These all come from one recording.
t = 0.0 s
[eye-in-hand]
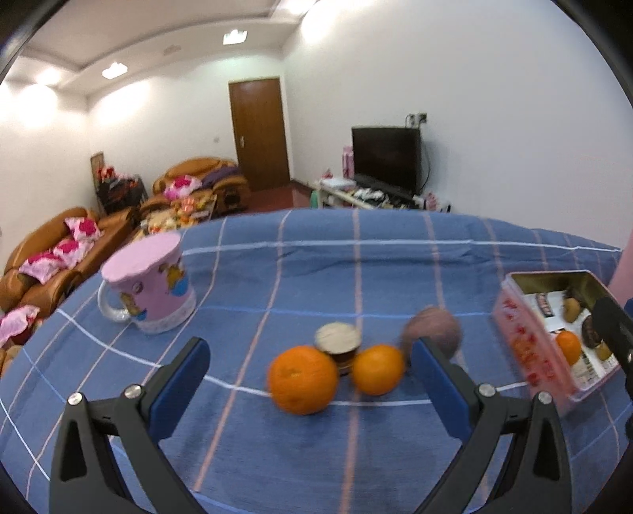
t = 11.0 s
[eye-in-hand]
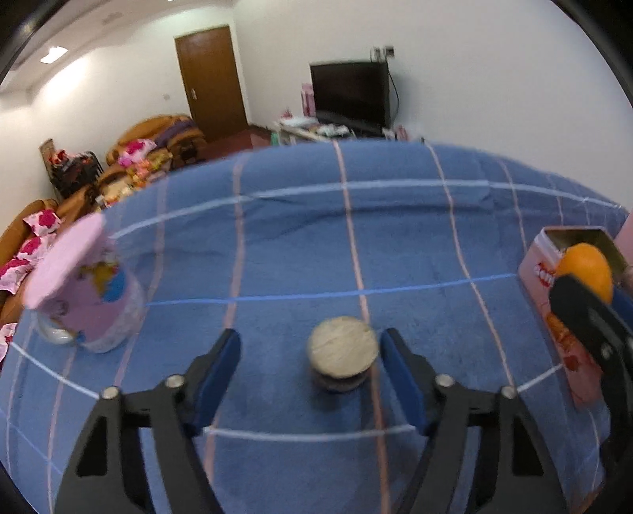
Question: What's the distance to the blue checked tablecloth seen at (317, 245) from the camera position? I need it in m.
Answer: 0.185 m

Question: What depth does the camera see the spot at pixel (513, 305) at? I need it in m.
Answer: 0.137 m

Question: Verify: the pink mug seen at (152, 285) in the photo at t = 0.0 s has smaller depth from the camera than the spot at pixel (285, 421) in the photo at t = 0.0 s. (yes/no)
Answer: no

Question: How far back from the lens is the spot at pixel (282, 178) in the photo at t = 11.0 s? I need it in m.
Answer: 0.191 m

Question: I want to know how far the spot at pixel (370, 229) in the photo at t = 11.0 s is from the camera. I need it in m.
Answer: 0.184 m

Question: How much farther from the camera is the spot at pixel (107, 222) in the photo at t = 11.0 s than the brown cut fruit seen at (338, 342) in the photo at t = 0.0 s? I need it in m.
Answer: 0.065 m

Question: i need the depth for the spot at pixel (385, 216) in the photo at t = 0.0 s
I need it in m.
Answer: 0.278 m

